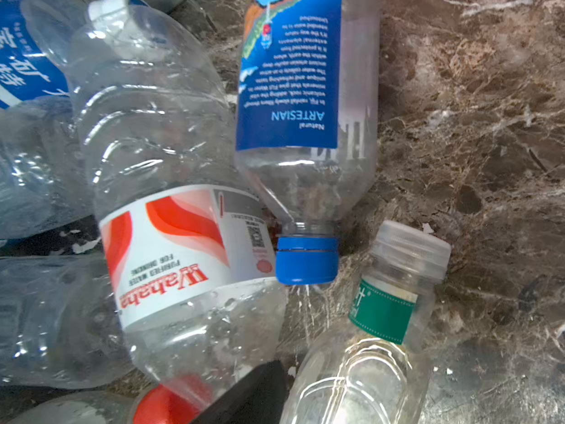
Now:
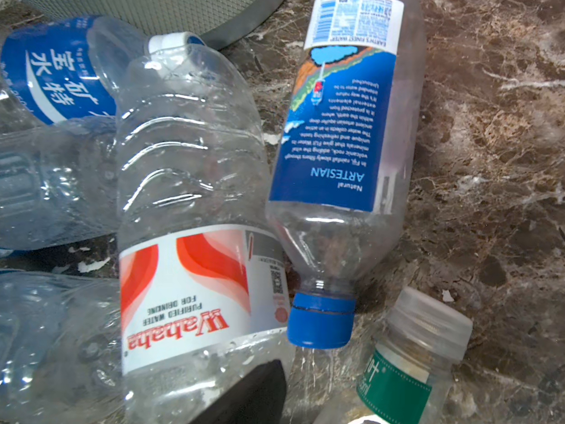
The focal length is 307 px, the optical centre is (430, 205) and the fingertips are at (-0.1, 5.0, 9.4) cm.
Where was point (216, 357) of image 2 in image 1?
[200, 306]
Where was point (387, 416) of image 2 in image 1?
[378, 333]
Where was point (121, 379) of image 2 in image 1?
[122, 335]
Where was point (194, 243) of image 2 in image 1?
[163, 205]
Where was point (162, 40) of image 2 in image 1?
[101, 6]
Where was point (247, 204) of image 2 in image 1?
[220, 166]
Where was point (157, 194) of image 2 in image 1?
[121, 163]
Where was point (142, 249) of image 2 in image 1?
[116, 217]
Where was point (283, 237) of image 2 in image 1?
[259, 190]
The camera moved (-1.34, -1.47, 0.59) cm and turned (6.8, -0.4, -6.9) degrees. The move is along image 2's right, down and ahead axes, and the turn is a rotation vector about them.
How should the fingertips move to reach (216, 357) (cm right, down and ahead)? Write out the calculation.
Same point in image 1: (200, 306)
Lens distortion: small, but non-square pixels can throw off triangulation
Estimated depth: about 12.6 cm
Right of the camera: about -8.8 cm
Down from the camera: about 5.8 cm
Offset = (right, down, depth) - fingertips = (-8.8, 5.8, 12.6) - (-0.1, 5.0, 9.4) = (-8.7, 0.8, 3.2) cm
Would the fingertips close on that exact spot? no
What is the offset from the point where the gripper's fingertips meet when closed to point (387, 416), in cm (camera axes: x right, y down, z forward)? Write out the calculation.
Same point in image 1: (378, 333)
Lens distortion: small, but non-square pixels can throw off triangulation
Estimated depth: about 12.7 cm
Right of the camera: about -1.8 cm
Down from the camera: about 8.2 cm
Offset = (right, down, depth) - fingertips = (-1.8, 8.2, 12.7) - (-0.1, 5.0, 9.4) = (-1.7, 3.2, 3.3) cm
Would the fingertips close on that exact spot? no
